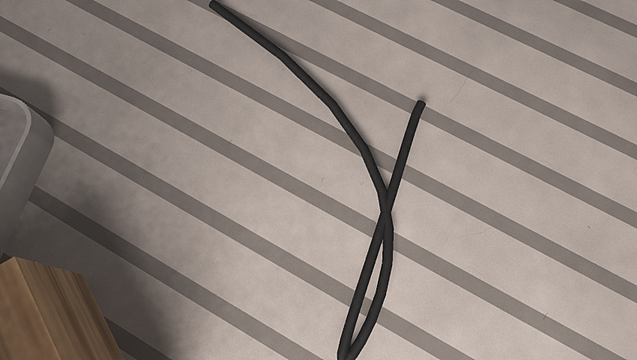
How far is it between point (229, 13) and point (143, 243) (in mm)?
141

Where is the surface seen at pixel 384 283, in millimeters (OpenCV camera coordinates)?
(33, 51, 253)

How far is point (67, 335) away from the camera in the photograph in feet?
0.68

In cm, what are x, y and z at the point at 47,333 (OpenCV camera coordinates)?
(-10.2, 5.8, 19.3)

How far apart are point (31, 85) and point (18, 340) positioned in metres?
0.16

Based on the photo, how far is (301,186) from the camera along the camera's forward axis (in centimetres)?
27.4

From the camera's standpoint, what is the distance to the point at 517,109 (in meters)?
0.29

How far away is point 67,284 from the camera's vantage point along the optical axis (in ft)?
0.77

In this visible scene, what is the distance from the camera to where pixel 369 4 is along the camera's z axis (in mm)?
307

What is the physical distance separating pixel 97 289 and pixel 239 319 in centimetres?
7.4

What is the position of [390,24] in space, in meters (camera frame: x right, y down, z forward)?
(0.043, -0.092, 0.303)

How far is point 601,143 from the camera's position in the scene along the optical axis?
0.28 m

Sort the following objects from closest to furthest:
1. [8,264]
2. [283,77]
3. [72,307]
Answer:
1. [8,264]
2. [72,307]
3. [283,77]

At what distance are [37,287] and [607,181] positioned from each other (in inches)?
11.00

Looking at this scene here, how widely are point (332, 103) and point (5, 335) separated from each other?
0.18 m

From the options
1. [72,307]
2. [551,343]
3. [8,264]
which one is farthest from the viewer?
[551,343]

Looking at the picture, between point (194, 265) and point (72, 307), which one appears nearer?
point (72, 307)

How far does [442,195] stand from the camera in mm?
272

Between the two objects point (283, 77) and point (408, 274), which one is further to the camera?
point (283, 77)

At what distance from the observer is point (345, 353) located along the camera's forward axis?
0.800 ft

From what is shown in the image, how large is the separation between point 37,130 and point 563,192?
10.95 inches

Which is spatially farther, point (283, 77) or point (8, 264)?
point (283, 77)

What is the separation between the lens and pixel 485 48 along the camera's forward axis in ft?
0.98
